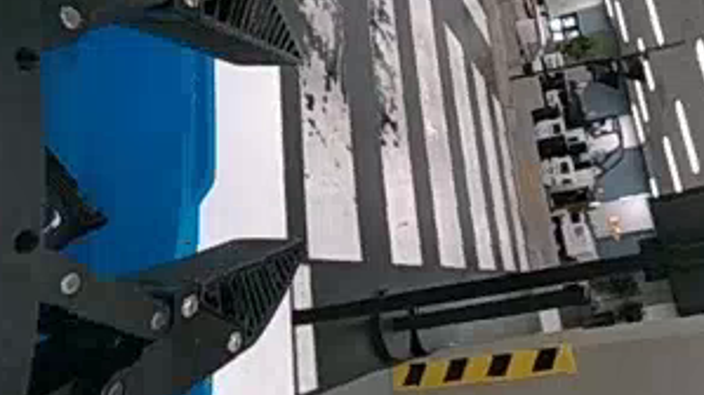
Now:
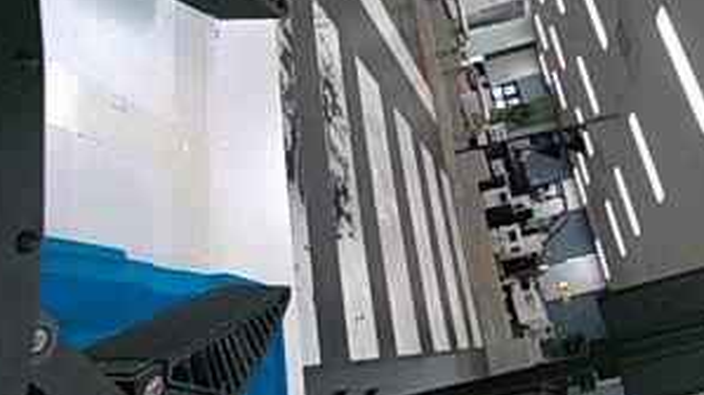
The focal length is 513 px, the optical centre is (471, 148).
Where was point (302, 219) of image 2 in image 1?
[345, 119]
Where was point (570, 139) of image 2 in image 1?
[630, 68]
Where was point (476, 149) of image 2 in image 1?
[531, 76]
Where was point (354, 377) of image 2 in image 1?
[395, 279]
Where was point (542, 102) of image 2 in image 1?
[602, 35]
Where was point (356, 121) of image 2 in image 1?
[405, 31]
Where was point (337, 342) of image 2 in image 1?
[380, 244]
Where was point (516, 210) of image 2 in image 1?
[570, 143]
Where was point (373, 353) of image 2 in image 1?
[416, 260]
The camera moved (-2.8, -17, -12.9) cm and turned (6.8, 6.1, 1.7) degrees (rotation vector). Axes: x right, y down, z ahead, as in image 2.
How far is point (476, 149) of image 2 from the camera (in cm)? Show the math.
Match in image 1: (531, 76)
Lens distortion: small
Corrected for the turn = (531, 76) rotated by (-6.8, -6.1, -1.7) degrees = (475, 137)
Parallax in y = 137 - 149 = -12 px
Pixels from centre = 137 - 148 = -11 px
Depth = (focal length · move down - pixels from centre · move ahead) / parallax = (513 · (-17) - (-11) · (-12.9)) / (-12) = (-8721 - 141.9) / (-12) = -8862.9 / (-12) = 738.6 cm
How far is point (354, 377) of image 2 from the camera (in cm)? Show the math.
Match in image 1: (395, 279)
Lens distortion: small
Corrected for the turn = (395, 279) rotated by (-6.8, -6.1, -1.7) degrees = (339, 353)
Parallax in y = 353 - 377 = -24 px
Pixels from centre = 353 - 148 = 205 px
Depth = (focal length · move down - pixels from centre · move ahead) / parallax = (513 · (-17) - 205 · (-12.9)) / (-24) = (-8721 - (-2644.5)) / (-24) = -6076.5 / (-24) = 253.2 cm
